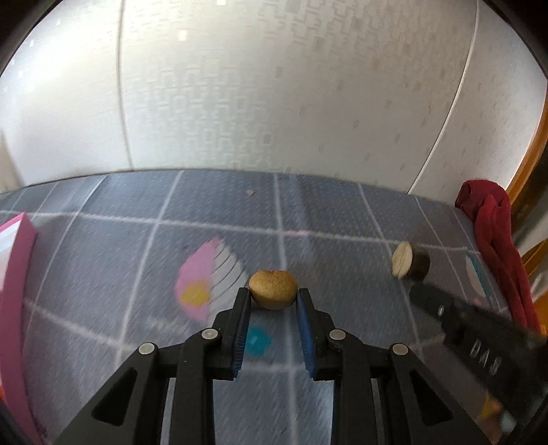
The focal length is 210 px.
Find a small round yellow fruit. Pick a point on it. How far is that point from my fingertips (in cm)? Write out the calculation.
Where the fingertips would meet: pixel (271, 293), depth ≈ 13.1 cm
Small round yellow fruit: pixel (273, 289), depth ≈ 11.4 cm
Forward = object depth - fingertip depth = 11.4 - 13.1 = -1.7 cm
Right of the fingertips ≈ 0.1 cm
Down from the fingertips ≈ -0.7 cm
Distance = √(forward² + right² + down²) = √((-1.7)² + 0.1² + (-0.7)²) = 1.8 cm
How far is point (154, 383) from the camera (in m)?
0.053
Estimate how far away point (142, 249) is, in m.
0.137
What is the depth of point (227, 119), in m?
0.172
